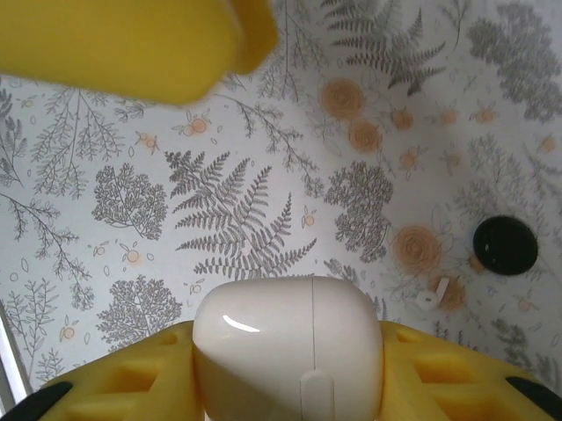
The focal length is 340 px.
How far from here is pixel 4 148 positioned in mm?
287

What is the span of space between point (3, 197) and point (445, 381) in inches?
13.30

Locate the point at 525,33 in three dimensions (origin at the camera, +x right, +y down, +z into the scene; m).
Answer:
(0.242, -0.175, 0.334)

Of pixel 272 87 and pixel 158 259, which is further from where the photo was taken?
pixel 272 87

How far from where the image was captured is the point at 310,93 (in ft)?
1.016

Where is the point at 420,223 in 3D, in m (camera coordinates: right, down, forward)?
(0.118, 0.011, 0.288)

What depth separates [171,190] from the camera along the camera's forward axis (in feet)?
0.936

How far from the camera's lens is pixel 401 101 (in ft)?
1.023

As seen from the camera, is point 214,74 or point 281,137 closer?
point 214,74

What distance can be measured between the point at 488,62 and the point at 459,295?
8.79 inches

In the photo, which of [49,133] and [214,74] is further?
[49,133]

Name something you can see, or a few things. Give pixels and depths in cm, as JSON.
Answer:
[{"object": "tiny white earbud", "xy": [434, 294], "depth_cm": 26.7}, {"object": "white rounded charging case", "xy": [288, 352], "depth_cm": 7.1}, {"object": "black round puck", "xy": [505, 244], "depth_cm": 26.7}]

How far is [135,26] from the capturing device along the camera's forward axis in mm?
52

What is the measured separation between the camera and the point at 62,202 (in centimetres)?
27.9

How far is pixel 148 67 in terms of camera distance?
0.057 m

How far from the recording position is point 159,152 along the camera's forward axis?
0.292 m

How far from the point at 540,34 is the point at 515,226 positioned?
208mm

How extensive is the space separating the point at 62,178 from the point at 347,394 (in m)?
0.296
